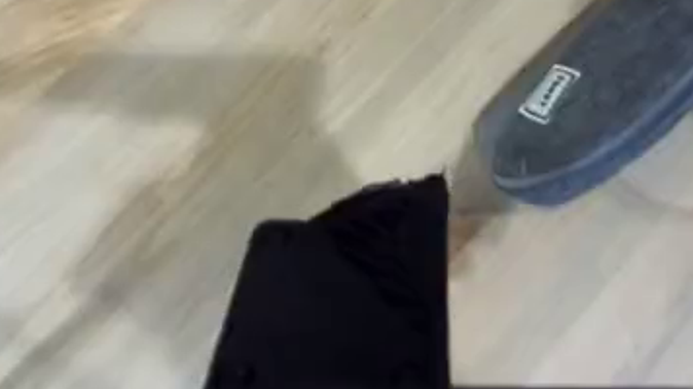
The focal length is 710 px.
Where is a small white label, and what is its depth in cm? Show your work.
Pixel: (561, 76)
Edge pixels: (531, 119), (565, 67)
Span in pixels = sqrt((565 - 531)^2 + (119 - 67)^2) = 62 px
True span: about 3.6 cm
Distance from the camera = focal length * true span / span in pixels = 710 * 3.6 / 62 = 41.2 cm
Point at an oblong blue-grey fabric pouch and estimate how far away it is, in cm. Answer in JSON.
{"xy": [664, 34], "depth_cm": 39.7}
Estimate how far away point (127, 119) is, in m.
0.379
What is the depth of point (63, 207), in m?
0.370
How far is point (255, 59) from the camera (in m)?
0.399
